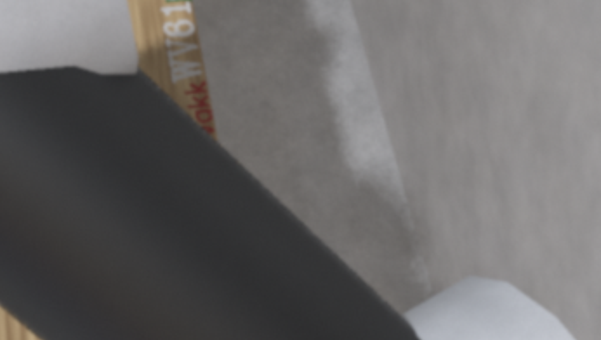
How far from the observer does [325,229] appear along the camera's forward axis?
144.1 centimetres

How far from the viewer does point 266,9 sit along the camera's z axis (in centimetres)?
164.7

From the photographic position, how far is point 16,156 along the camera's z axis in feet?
0.94

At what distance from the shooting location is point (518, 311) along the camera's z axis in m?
0.36

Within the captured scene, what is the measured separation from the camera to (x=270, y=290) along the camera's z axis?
31.5 centimetres
